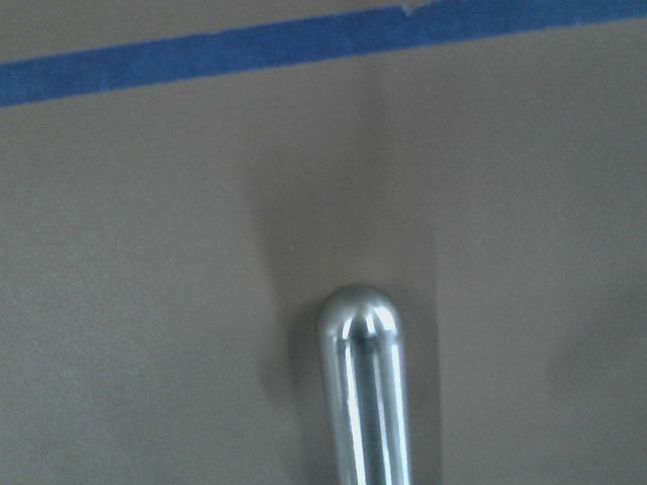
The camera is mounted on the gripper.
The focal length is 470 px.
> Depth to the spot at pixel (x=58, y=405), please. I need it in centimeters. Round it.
15 cm
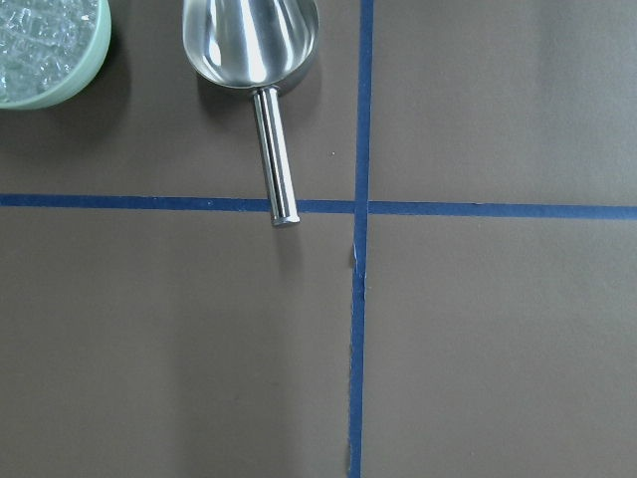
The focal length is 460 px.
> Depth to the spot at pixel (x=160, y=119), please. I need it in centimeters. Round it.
36 cm
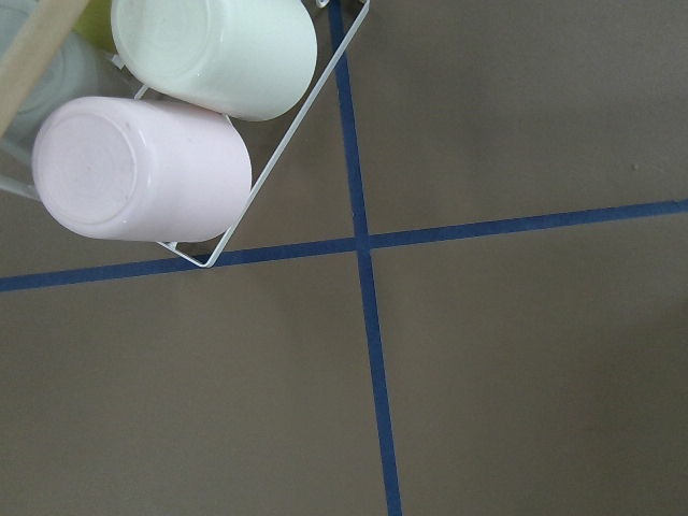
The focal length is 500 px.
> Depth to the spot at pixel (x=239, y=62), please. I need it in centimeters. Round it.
22 cm
